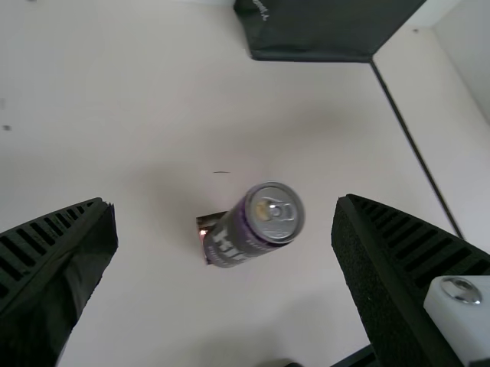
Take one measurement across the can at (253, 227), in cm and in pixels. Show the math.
Actual span ≈ 5.1 cm
Opposite edges: (234, 208), (275, 249)
Span in the image = √((275 − 234)² + (249 − 208)²) = 58 px
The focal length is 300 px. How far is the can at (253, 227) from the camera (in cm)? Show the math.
Distance = focal length × actual span ÷ span in the image = 300 × 5.1 ÷ 58 = 26.4 cm
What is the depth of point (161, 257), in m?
0.346
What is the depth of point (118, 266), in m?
0.327
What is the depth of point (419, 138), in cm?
59.6
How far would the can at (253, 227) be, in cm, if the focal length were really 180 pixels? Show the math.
Distance = focal length × actual span ÷ span in the image = 180 × 5.1 ÷ 58 = 15.8 cm
